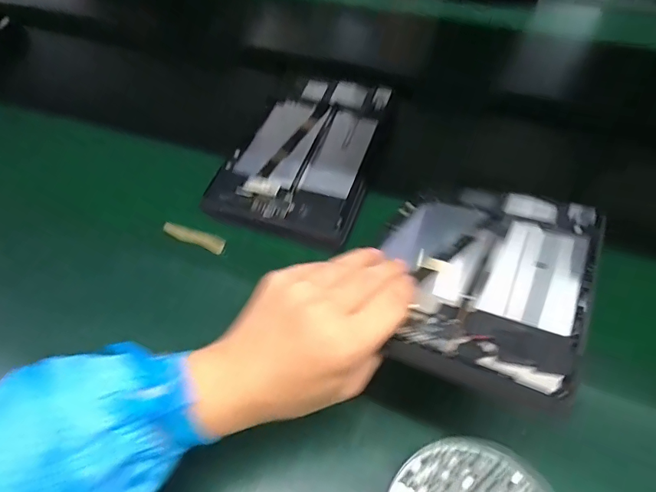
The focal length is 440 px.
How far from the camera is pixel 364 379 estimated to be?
0.263m

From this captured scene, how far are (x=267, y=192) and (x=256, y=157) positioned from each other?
0.063 metres

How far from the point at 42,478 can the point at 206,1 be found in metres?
1.006

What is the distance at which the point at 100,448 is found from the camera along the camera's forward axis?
224 millimetres

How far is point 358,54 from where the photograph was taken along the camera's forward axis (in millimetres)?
1097

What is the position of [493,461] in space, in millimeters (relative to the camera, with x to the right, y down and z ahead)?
(115, 151, 308)

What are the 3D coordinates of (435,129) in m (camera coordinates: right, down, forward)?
(0.198, -0.213, 0.810)

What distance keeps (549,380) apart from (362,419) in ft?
0.541

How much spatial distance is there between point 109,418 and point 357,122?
403 mm

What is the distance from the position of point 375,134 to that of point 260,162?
135mm

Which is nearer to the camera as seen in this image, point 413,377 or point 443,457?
point 443,457

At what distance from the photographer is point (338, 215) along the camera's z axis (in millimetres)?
432

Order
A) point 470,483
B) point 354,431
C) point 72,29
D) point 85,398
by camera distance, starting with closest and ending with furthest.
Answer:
1. point 85,398
2. point 470,483
3. point 354,431
4. point 72,29

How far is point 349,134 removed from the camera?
511 mm

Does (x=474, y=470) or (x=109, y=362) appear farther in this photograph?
(x=474, y=470)

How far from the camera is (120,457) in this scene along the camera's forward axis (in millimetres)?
226

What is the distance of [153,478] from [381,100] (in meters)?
0.460

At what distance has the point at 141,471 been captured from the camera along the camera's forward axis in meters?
0.236

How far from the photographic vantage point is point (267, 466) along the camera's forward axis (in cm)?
31.5

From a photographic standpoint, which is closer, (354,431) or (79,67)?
(354,431)

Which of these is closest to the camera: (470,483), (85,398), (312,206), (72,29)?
(85,398)

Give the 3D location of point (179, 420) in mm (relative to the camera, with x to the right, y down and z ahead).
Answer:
(-79, 92, 234)

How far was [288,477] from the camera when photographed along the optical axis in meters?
0.312
